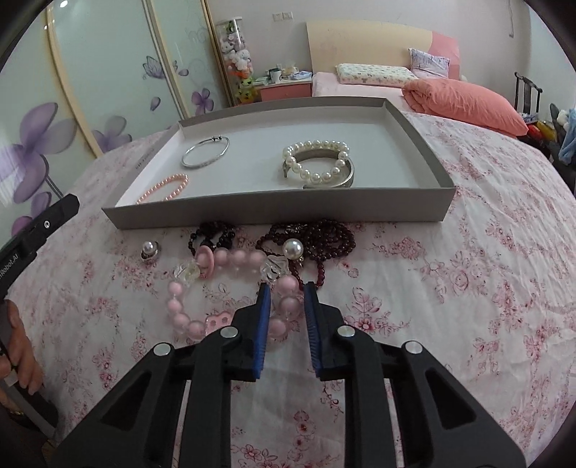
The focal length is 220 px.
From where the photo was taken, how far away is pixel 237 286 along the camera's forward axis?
140 millimetres

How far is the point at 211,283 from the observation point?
0.144 meters

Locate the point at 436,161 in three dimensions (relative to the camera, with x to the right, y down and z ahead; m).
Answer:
(0.122, -0.059, 0.146)

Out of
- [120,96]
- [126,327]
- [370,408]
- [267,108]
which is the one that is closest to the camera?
[370,408]

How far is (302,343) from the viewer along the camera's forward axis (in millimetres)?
111

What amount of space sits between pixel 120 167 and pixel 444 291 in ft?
1.645

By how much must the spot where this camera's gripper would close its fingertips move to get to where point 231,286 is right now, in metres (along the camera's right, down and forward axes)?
(-0.038, -0.002, 0.011)

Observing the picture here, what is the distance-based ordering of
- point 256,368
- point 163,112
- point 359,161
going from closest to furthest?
point 256,368, point 359,161, point 163,112

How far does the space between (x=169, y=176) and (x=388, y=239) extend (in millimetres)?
255

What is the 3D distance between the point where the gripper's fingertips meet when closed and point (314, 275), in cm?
2.1

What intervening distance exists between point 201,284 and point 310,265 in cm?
7.6

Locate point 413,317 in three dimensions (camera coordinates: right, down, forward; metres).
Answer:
(0.074, 0.049, 0.108)

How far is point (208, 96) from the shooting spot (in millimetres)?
1594

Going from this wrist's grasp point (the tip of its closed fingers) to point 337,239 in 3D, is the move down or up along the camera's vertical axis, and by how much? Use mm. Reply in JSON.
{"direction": "up", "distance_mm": 33}

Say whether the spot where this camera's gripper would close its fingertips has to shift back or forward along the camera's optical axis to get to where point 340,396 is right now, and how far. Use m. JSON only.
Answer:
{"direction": "back", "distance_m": 0.040}

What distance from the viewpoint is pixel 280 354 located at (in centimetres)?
10.9

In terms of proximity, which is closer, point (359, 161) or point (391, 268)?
point (391, 268)

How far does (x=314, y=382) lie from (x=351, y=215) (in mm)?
109

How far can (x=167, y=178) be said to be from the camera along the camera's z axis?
0.233 metres

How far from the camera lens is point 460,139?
227 millimetres

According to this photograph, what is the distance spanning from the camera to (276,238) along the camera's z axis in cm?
15.5

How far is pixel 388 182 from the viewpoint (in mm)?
181

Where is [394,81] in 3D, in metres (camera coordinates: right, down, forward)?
(0.799, -1.138, 1.224)

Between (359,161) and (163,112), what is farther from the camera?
(163,112)

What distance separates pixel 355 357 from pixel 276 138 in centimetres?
25.4

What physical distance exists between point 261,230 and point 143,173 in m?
0.198

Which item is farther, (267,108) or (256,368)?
(267,108)
